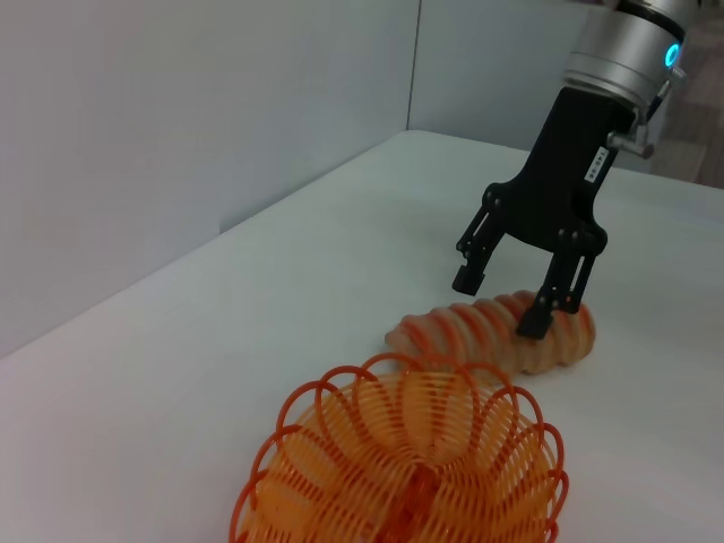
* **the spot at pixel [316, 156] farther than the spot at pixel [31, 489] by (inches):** 14.2
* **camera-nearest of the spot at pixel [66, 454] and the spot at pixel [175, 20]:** spot at pixel [66, 454]
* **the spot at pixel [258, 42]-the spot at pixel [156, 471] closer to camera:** spot at pixel [156, 471]
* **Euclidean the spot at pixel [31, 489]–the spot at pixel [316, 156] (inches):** 17.4
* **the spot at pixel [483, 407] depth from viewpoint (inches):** 14.1
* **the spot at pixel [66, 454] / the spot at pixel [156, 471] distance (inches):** 2.0
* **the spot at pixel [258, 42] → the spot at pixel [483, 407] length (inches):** 14.2
